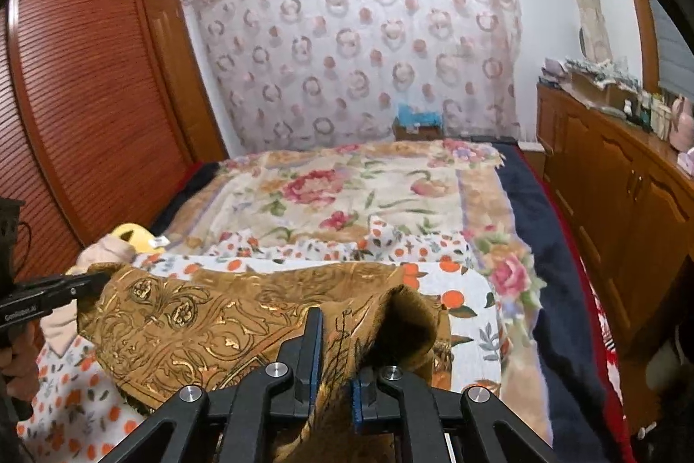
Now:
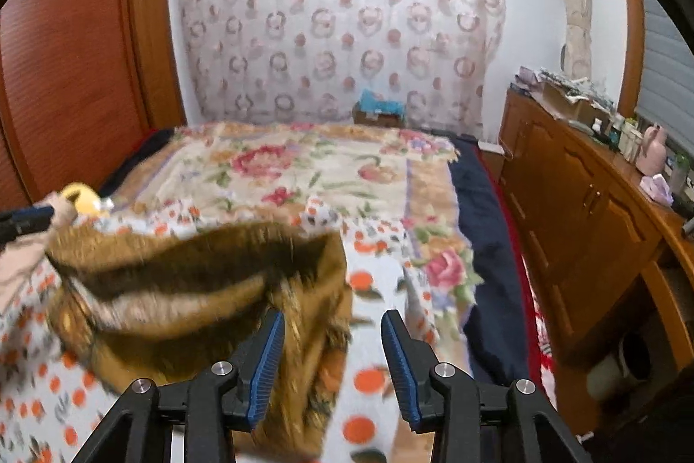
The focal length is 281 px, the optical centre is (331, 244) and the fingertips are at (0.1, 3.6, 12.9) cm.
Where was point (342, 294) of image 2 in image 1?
[439, 316]
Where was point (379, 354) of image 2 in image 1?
[482, 370]
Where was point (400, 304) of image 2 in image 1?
[492, 318]
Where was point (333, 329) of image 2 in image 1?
[437, 351]
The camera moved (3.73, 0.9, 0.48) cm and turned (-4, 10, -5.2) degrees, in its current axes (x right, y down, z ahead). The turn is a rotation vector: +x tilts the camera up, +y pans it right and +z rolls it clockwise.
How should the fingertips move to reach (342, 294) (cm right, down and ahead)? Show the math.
Match in image 1: (439, 316)
Lens distortion: too large to triangulate
Depth ≈ 22.5 cm
Right of the camera = (x - centre x) × depth / focal length = (342 - 331) × 22.5 / 281 = 0.9 cm
Down from the camera = (y - centre y) × depth / focal length = (294 - 244) × 22.5 / 281 = 4.0 cm
From the fingertips = (right, down, depth) - fingertips = (0.9, 4.0, 22.5) - (0.1, 3.6, 12.9) = (0.8, 0.4, 9.6) cm
Is that point where the fingertips would close? no
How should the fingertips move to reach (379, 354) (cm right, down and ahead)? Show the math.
Match in image 1: (482, 370)
Lens distortion: too large to triangulate
Depth ≈ 19.7 cm
Right of the camera ≈ 3.6 cm
Down from the camera ≈ 8.3 cm
From the fingertips = (right, down, depth) - fingertips = (3.6, 8.3, 19.7) - (0.1, 3.6, 12.9) = (3.5, 4.7, 6.8) cm
Is that point where the fingertips would close? no
